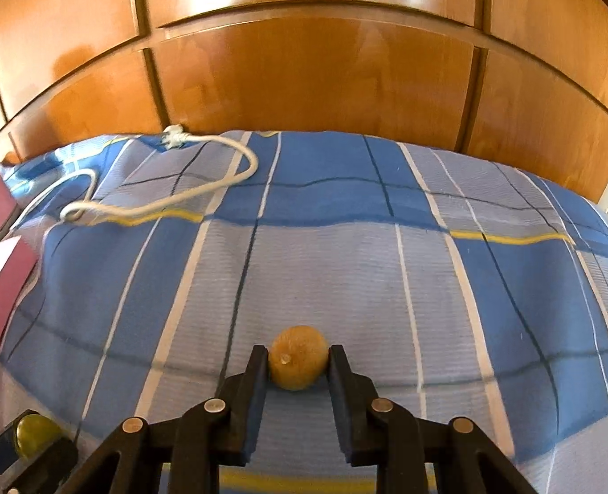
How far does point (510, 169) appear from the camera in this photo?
262 millimetres

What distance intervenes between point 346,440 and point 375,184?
0.183m

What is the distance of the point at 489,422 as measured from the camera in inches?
3.32

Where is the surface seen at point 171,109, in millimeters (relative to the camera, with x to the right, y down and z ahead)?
(-164, -180, 288)

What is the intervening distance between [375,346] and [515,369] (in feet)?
0.269

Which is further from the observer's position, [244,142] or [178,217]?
[244,142]

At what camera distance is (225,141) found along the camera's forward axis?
0.259m

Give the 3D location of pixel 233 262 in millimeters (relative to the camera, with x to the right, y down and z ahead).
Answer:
(-42, 9, 158)

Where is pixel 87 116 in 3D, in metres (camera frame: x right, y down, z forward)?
(-0.309, -0.205, 0.272)

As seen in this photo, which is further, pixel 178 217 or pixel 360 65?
pixel 360 65

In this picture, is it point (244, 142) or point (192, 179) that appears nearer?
point (192, 179)

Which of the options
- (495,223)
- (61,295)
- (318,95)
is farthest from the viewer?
(318,95)

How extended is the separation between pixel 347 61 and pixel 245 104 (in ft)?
0.410

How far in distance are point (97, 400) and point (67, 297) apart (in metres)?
0.086

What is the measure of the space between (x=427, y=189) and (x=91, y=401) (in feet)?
0.907

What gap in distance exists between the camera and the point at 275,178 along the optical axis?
22.1 centimetres

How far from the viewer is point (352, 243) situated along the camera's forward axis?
0.164 meters

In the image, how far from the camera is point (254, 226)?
0.178m

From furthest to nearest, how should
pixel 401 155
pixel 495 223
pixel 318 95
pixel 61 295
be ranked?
1. pixel 318 95
2. pixel 401 155
3. pixel 495 223
4. pixel 61 295

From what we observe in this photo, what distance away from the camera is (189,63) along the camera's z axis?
0.247 metres

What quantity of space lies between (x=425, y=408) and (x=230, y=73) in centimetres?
34.3

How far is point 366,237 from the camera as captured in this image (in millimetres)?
168

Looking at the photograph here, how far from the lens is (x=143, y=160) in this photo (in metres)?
0.276
